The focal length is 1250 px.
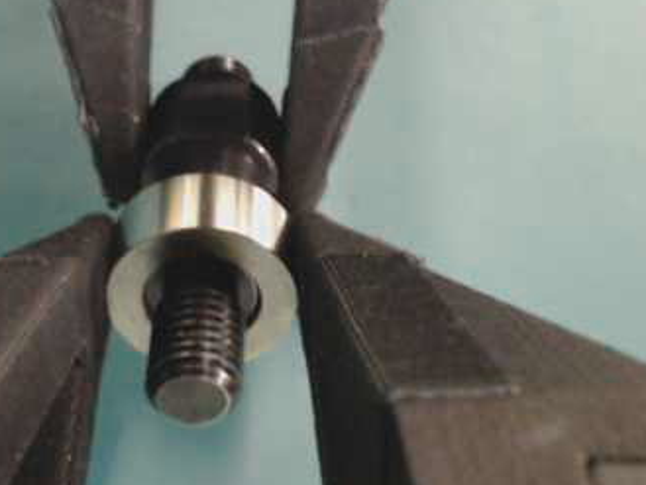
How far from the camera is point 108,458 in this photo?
167 mm

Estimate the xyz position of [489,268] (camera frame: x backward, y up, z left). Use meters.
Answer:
(-0.216, -0.004, -0.028)

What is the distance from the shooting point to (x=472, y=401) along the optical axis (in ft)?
0.276

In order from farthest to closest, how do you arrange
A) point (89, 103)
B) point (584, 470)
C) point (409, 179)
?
point (409, 179), point (89, 103), point (584, 470)

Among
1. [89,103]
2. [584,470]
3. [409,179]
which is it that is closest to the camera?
[584,470]

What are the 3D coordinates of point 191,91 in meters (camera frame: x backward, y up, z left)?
(-0.136, 0.017, 0.014)

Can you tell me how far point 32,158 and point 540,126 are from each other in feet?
0.314

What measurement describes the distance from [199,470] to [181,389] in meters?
0.042

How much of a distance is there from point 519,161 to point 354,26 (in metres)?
0.107

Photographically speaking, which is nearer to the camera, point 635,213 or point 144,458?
point 144,458

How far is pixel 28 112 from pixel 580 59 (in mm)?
110

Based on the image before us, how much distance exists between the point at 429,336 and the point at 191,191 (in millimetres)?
54

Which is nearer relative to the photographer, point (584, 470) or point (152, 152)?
point (584, 470)

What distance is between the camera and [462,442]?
0.080 m

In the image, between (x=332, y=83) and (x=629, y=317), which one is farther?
(x=629, y=317)

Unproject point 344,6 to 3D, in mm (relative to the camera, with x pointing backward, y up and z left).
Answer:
(-127, 24, -2)

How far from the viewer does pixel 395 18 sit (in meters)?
0.235

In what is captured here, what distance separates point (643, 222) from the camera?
0.761 ft

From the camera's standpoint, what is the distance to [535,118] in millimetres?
235

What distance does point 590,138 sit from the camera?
23.7 cm

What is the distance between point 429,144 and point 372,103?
0.013 meters

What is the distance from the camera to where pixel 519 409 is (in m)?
0.083

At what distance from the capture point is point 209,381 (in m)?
0.130
